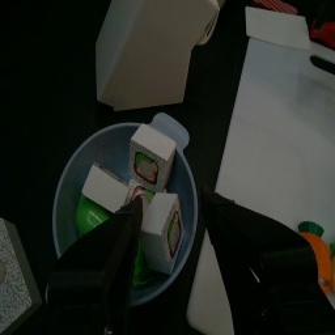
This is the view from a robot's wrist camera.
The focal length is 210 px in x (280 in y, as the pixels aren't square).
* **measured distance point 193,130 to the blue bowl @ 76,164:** 13.4 centimetres.
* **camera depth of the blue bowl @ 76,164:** 18.4 centimetres.
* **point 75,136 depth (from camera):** 23.7 centimetres.
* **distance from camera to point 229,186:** 22.8 centimetres.
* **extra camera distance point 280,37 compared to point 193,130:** 6.1 centimetres.
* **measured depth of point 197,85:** 27.2 centimetres.
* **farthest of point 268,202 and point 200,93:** Point 200,93.
